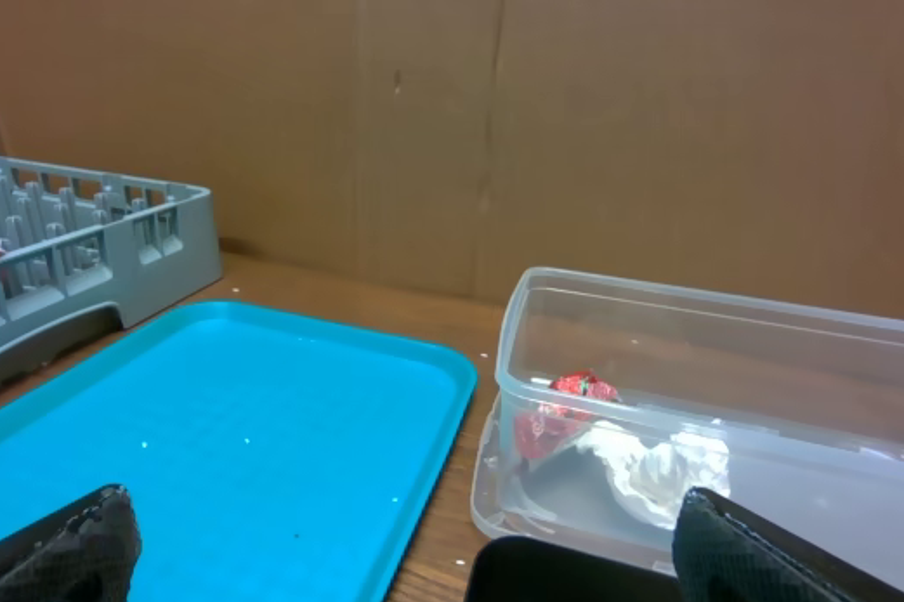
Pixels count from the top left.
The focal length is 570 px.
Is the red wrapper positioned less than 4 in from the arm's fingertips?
no
